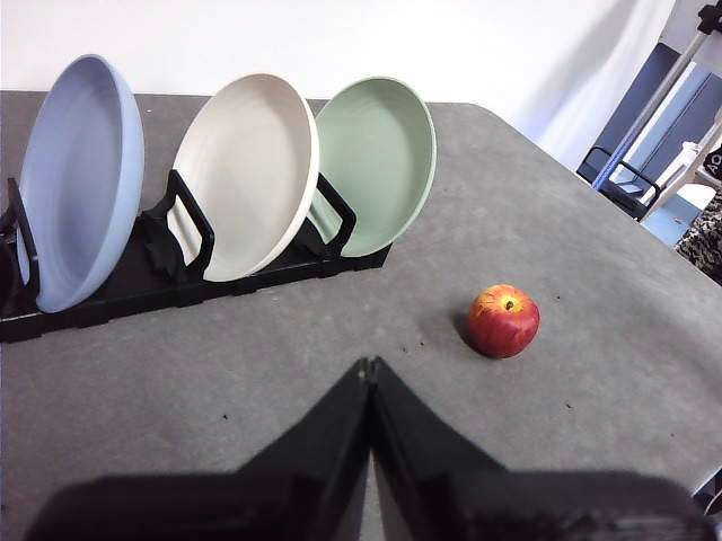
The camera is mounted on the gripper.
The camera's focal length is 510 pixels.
Can you tell me the distance from the gripper's fingers to the yellow plate at 245,176?
~427mm

